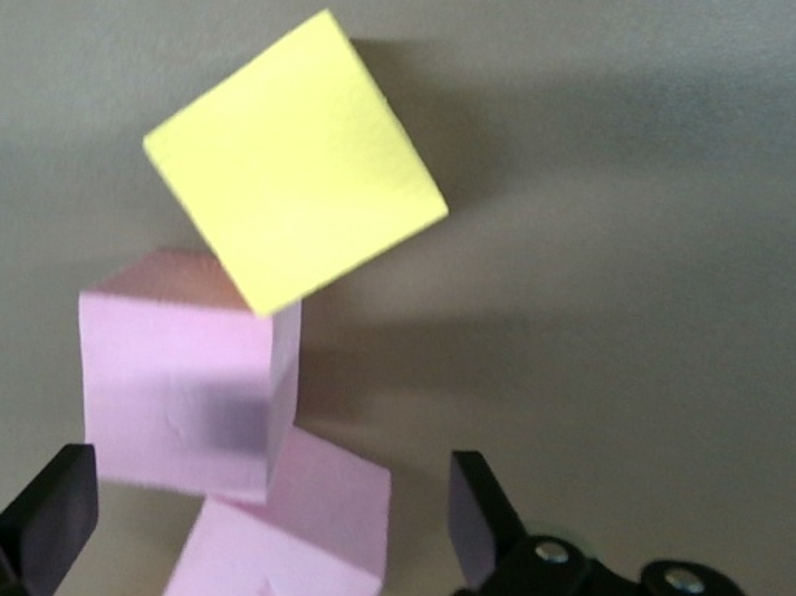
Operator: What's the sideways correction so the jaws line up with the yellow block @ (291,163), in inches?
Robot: right: 0.2 in
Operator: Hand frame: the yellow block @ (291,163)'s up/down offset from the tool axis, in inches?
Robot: up: 3.4 in
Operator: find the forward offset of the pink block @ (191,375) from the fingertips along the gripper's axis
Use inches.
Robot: approximately 0.6 in
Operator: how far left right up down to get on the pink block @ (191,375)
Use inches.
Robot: left: 1.0 in, up: 1.0 in
